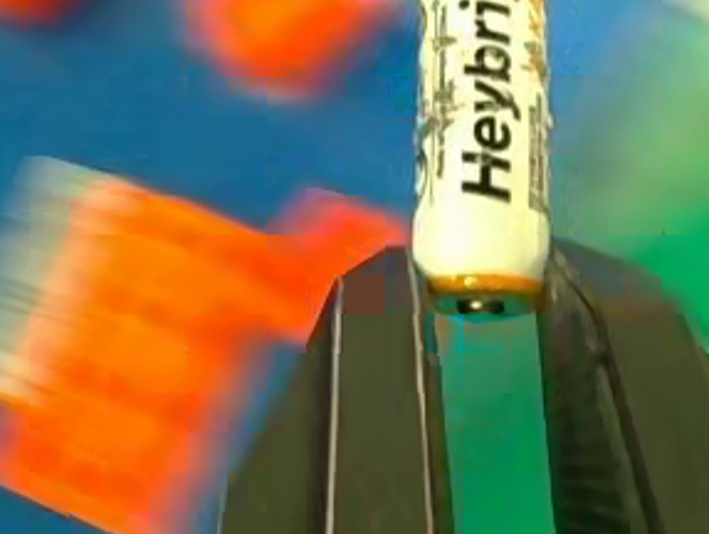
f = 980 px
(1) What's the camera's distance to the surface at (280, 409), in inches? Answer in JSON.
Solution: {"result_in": 2.9}
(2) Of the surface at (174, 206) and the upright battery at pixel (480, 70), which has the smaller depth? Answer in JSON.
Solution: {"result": "upright battery at pixel (480, 70)"}
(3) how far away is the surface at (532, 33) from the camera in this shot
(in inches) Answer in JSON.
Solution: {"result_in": 4.2}
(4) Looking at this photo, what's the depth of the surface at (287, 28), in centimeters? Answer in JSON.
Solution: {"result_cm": 19.7}
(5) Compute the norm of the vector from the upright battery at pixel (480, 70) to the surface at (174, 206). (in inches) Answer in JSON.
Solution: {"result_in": 3.8}
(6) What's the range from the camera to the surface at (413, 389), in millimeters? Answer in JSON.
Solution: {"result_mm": 71}
